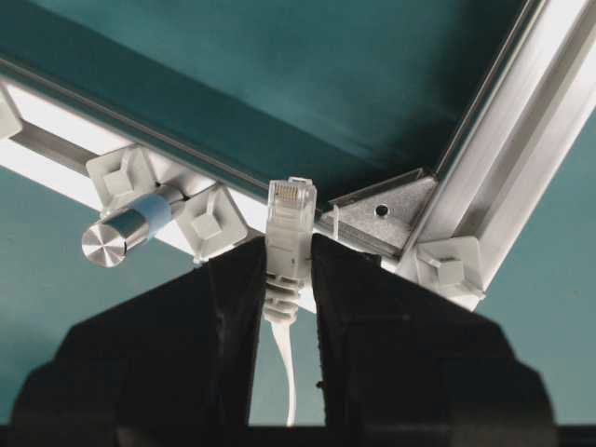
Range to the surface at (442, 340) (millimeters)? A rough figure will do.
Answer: 83 mm
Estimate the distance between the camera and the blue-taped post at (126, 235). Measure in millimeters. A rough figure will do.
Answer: 152 mm
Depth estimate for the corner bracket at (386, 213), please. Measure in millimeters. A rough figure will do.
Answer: 198 mm
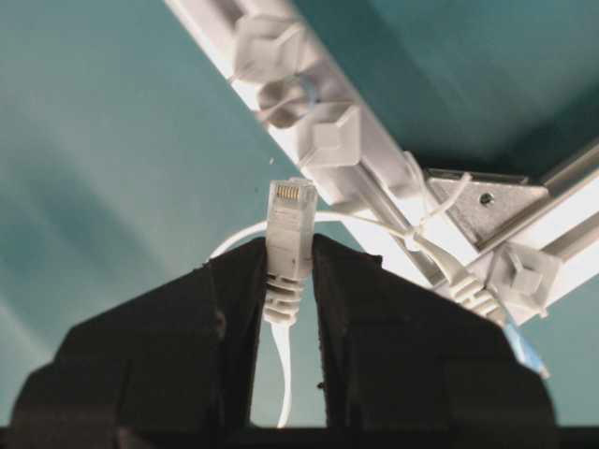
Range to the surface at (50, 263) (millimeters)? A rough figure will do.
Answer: 252 mm
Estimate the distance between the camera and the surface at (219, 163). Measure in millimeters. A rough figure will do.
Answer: 234 mm
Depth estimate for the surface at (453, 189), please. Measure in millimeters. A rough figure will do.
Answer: 200 mm
